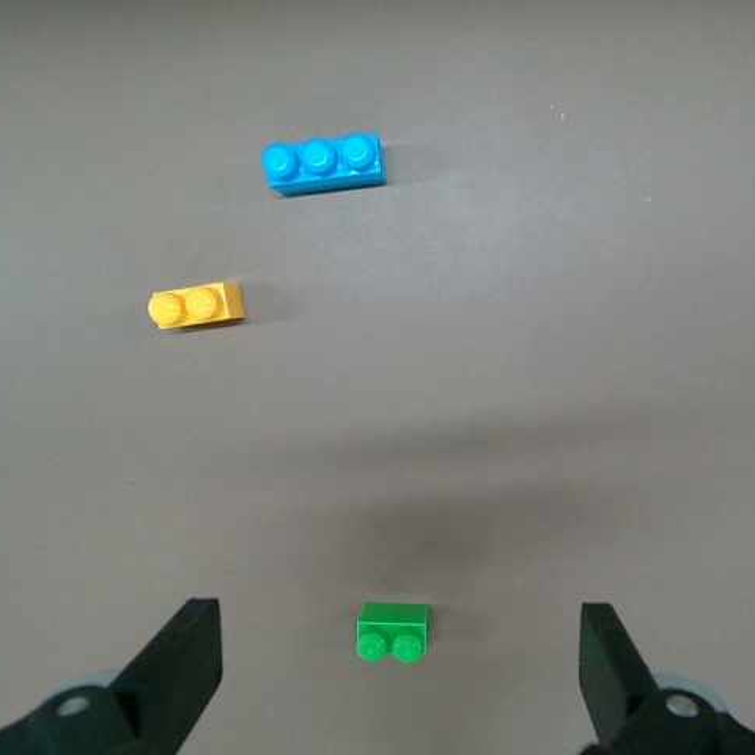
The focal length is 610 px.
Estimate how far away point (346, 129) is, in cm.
52.4
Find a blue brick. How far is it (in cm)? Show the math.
Location: (320, 164)
Endpoints: (267, 171), (382, 156)
Size in the image = √((382 - 267)² + (171 - 156)²) = 116 px
True size ≈ 9.2 cm
Depth = focal length · true size / size in the image = 610 · 9.2 / 116 = 48.4 cm
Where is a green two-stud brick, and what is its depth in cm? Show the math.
Location: (390, 628)
Endpoints: (357, 631), (426, 634)
Size in the image = √((426 - 357)² + (634 - 631)²) = 69 px
True size ≈ 6.2 cm
Depth = focal length · true size / size in the image = 610 · 6.2 / 69 = 54.8 cm
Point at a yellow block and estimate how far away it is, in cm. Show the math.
Location: (211, 302)
Endpoints: (148, 312), (242, 299)
Size in the image = √((242 - 148)² + (312 - 299)²) = 95 px
True size ≈ 7.6 cm
Depth = focal length · true size / size in the image = 610 · 7.6 / 95 = 48.8 cm
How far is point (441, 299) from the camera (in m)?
0.541
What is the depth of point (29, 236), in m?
0.543
